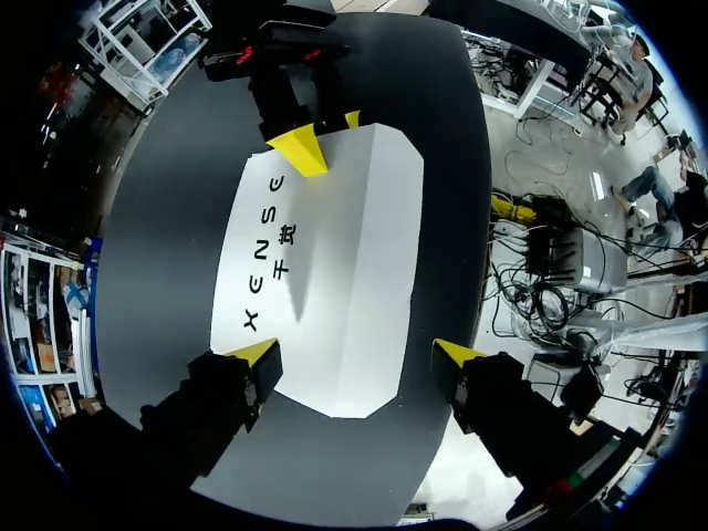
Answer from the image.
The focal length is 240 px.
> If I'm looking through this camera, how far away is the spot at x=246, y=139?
Maybe 25.3 cm.
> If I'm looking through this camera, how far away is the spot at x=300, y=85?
Maybe 25.9 cm.
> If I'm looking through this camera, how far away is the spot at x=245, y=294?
Maybe 15.7 cm.
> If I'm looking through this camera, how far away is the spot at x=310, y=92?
Maybe 25.3 cm.
